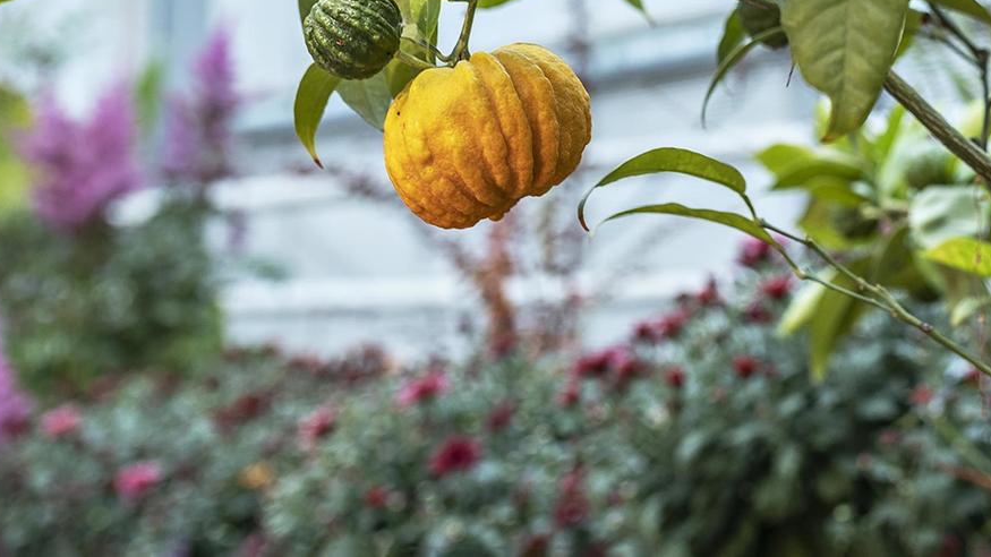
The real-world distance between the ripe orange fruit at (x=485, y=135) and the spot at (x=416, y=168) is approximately 2.6 cm.
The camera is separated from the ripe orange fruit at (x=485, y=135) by 69.4 cm.
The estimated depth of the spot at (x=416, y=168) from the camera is 70.1 cm.
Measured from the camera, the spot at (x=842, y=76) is 62.9 cm away.
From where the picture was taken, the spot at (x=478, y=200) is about 70.1 cm away.
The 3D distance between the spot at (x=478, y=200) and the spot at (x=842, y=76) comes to 13.9 cm.
